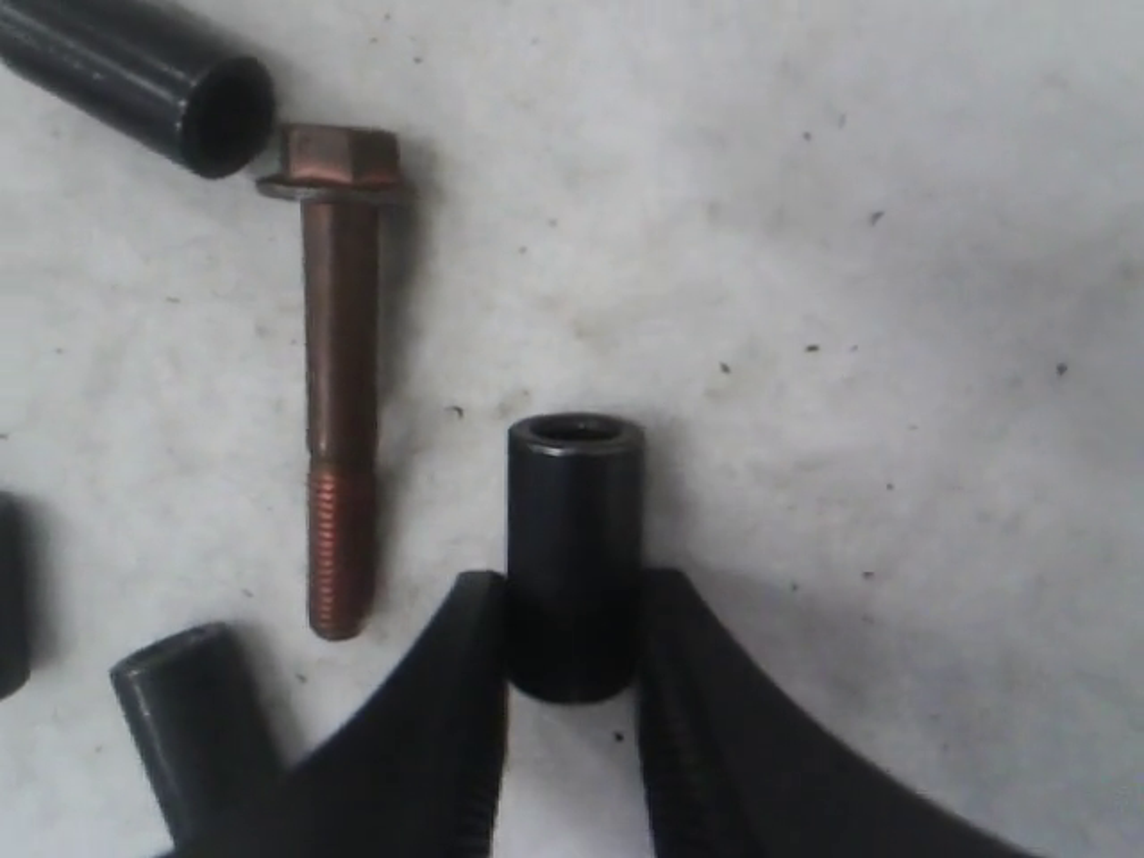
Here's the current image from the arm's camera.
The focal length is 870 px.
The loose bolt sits 5 inches from the camera.
